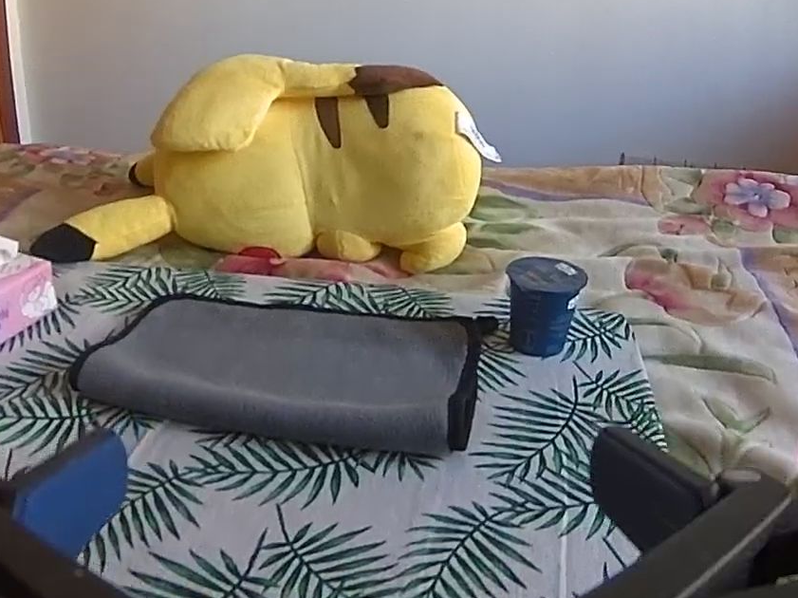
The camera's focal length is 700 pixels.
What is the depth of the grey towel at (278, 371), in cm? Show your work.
Actual span ≈ 30.1 cm
Opposite edges: (82, 357), (476, 387)
Span in pixels = sqrt((476 - 82)^2 + (387 - 357)^2) = 395 px
Distance from the camera = focal length * actual span / span in pixels = 700 * 30.1 / 395 = 53.3 cm
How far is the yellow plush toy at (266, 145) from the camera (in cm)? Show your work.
Actual span ≈ 21.9 cm
Opposite edges: (263, 246), (269, 57)
Span in pixels = sqrt((269 - 263)^2 + (246 - 57)^2) = 189 px
Distance from the camera = focal length * actual span / span in pixels = 700 * 21.9 / 189 = 81.1 cm
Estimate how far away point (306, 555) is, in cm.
37.8
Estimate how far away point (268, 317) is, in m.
0.621
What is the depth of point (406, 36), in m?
1.709
